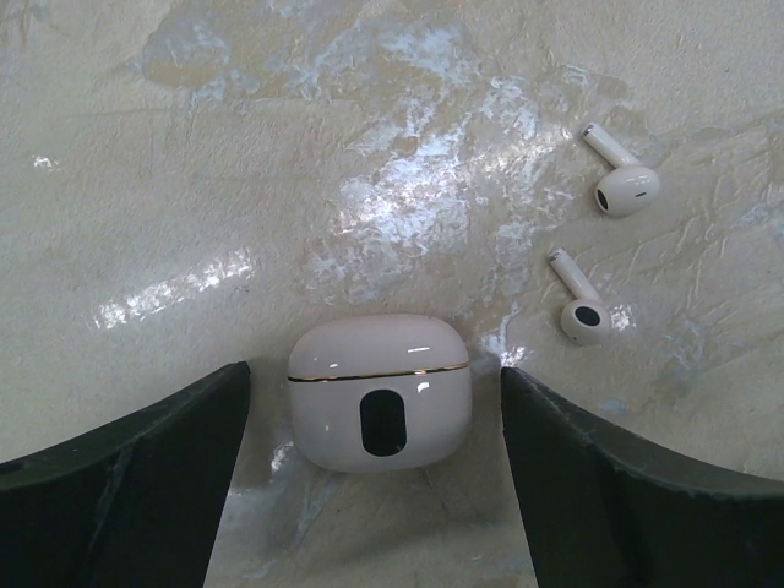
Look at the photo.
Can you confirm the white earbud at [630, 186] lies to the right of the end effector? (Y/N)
Y

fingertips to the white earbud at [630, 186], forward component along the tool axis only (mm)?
40

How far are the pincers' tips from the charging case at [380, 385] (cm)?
1.6

